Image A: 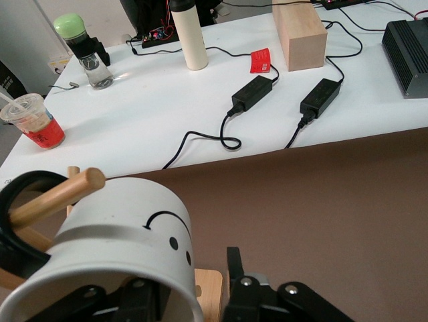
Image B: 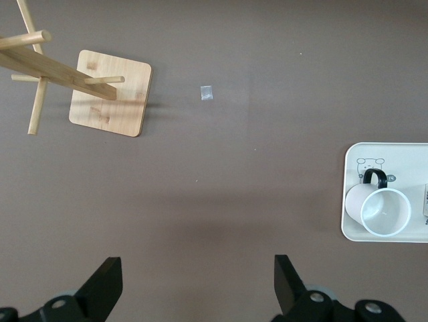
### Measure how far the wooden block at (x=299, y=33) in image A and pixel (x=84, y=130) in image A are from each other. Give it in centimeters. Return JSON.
{"estimate_cm": 62.2}

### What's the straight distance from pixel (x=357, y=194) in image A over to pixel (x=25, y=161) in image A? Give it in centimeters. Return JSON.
{"estimate_cm": 77.3}

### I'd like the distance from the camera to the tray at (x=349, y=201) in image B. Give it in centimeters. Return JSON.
{"estimate_cm": 55.8}

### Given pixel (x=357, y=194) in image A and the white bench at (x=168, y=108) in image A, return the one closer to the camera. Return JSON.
{"estimate": "pixel (x=357, y=194) in image A"}

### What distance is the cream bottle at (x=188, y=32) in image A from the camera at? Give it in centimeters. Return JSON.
{"estimate_cm": 71.8}

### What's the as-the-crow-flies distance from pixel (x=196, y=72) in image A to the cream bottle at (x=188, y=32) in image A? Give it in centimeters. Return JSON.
{"estimate_cm": 11.5}

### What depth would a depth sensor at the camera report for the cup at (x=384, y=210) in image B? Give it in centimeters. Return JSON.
{"estimate_cm": 57.0}

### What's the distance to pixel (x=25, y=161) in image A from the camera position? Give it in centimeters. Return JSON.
{"estimate_cm": 66.6}

